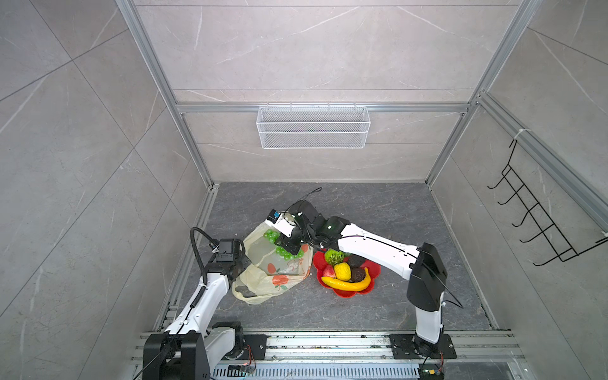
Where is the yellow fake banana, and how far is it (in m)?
(355, 287), 0.812 m
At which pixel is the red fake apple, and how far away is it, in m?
(328, 271), 0.863 m
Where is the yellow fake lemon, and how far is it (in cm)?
(342, 271), 85.8 cm
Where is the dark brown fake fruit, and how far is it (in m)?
(357, 274), 0.852 m
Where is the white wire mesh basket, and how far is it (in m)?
(290, 125), 0.921 m
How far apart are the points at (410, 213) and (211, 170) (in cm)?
103.5
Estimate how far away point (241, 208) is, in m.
1.12
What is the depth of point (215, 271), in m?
0.60
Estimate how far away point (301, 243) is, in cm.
69.4
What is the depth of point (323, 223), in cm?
64.0
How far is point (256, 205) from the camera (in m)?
1.14
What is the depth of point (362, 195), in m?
1.18
